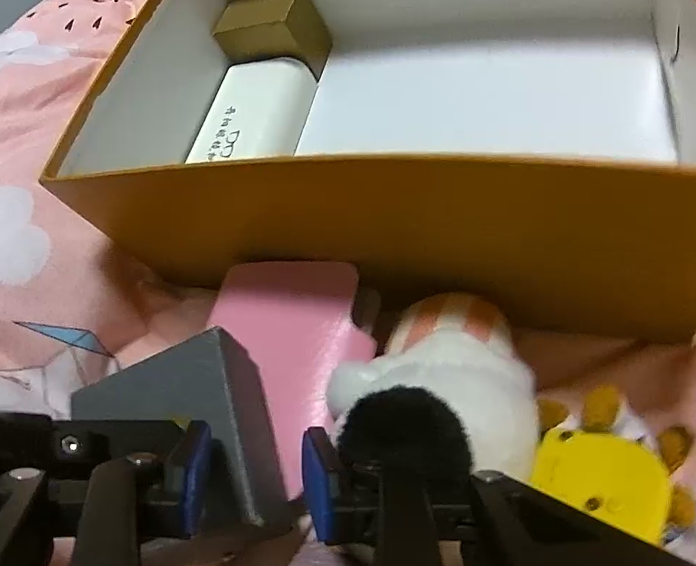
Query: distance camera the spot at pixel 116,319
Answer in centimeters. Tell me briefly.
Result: It's roughly 29 cm from the lens.
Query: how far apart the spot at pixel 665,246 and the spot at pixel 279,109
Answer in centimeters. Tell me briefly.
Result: Roughly 25 cm in a straight line.
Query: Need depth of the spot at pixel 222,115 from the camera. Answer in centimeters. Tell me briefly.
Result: Depth: 34 cm.
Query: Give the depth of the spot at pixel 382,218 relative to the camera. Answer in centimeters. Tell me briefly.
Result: Close to 19 cm.
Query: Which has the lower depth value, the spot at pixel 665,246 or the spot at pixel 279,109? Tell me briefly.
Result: Closer: the spot at pixel 665,246
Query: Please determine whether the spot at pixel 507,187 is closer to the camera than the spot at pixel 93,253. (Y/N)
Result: Y.
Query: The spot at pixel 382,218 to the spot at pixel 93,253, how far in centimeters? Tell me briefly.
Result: Just about 18 cm.
